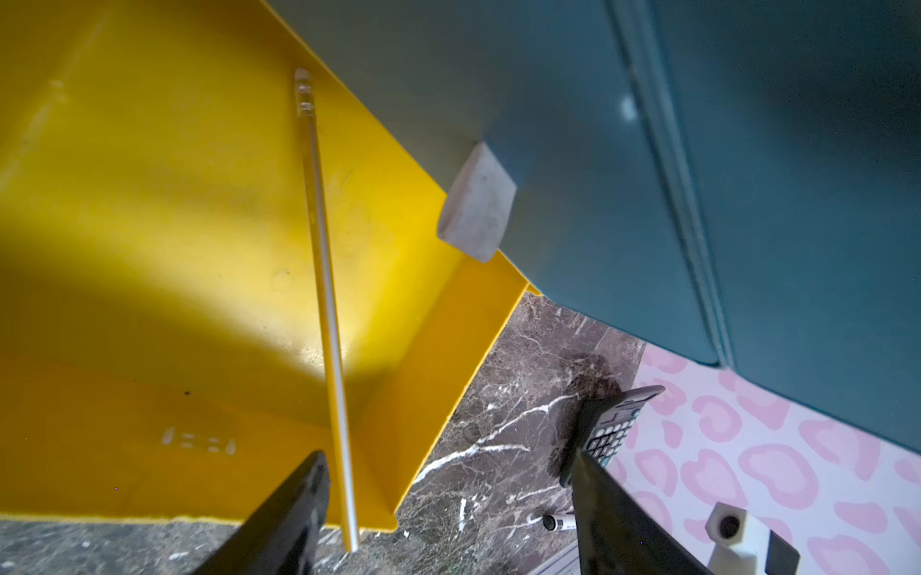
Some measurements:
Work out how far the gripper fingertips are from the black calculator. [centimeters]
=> 34.9
